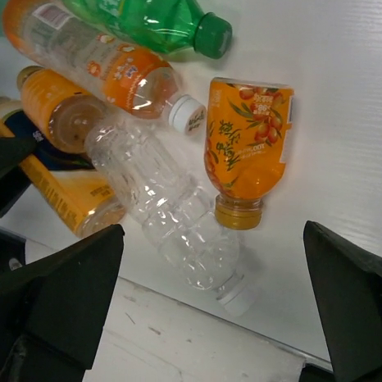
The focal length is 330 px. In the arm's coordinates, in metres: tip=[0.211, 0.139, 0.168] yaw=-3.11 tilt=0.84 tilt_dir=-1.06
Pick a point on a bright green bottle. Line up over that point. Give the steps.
Bright green bottle: pixel (149, 17)
Spot straight below the gripper: (295, 185)
Error right in the picture ≈ -0.099 m
Error up in the picture ≈ 0.133 m
Picture right, in the arm's axes = (cos(yaw), sin(yaw)) = (cos(-3.11), sin(-3.11)) = (-1.000, -0.032)
Picture up, in the arm's axes = (-sin(yaw), cos(yaw)) = (0.032, -1.000)
Move = error right * picture right + error up * picture up = -0.099 * (-1.000, -0.032) + 0.133 * (0.032, -1.000) = (0.103, -0.130) m
New position = tip + move = (0.211, 0.139) + (0.103, -0.130) = (0.314, 0.009) m
Length of the move = sqrt(0.103^2 + (-0.130)^2) = 0.166 m
Lined up to begin with (within 0.02 m)? 0.166 >= 0.02, so no
